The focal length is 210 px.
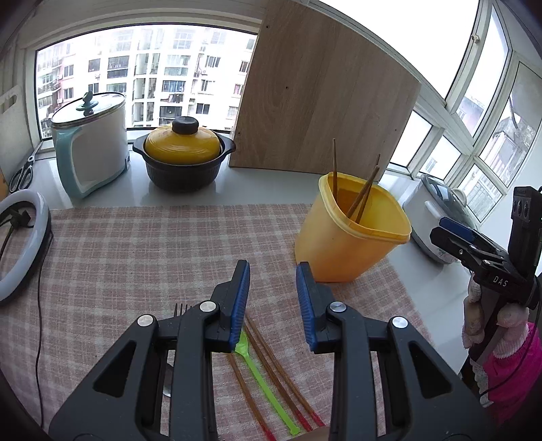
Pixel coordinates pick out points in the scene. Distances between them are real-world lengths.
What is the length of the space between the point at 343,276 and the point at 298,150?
0.33 m

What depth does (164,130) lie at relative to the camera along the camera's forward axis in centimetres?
32.0

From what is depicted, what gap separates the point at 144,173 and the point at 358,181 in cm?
41.1

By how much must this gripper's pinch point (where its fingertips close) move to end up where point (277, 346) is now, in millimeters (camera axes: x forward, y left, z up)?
(99, -7, -135)

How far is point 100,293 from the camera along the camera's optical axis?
192 millimetres

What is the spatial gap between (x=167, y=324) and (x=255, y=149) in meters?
0.44

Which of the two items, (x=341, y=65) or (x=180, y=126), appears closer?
(x=180, y=126)

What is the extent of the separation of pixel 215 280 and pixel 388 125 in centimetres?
64.1

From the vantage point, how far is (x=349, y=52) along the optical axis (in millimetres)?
360

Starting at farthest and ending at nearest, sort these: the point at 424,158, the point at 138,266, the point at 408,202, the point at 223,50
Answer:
the point at 424,158 → the point at 408,202 → the point at 223,50 → the point at 138,266

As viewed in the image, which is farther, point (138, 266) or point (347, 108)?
point (347, 108)

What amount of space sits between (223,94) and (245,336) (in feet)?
1.74

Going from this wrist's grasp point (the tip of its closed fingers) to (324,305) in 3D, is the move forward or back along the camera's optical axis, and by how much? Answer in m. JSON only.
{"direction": "back", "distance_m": 0.049}

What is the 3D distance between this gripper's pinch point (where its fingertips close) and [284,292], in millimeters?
180

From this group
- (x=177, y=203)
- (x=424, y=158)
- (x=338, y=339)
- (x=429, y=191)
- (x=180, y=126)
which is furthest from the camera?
(x=424, y=158)

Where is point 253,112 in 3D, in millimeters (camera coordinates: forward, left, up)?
(407, 39, 215)

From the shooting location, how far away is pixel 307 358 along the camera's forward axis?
8.88 inches

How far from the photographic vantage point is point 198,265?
0.28m

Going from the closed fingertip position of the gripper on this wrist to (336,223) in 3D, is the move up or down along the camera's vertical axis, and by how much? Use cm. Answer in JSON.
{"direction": "up", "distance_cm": 2.5}

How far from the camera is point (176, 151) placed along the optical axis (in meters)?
0.31

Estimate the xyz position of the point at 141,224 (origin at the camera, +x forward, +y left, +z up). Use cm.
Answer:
(29.0, 21.0, -1.6)

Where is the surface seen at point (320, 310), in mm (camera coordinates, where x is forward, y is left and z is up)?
(78, -20, -40)

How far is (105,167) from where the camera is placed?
29.0 centimetres

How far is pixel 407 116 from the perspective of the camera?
0.54 metres

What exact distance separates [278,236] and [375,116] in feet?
1.50

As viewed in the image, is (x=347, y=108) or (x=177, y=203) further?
(x=347, y=108)

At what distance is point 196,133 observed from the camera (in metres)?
0.34
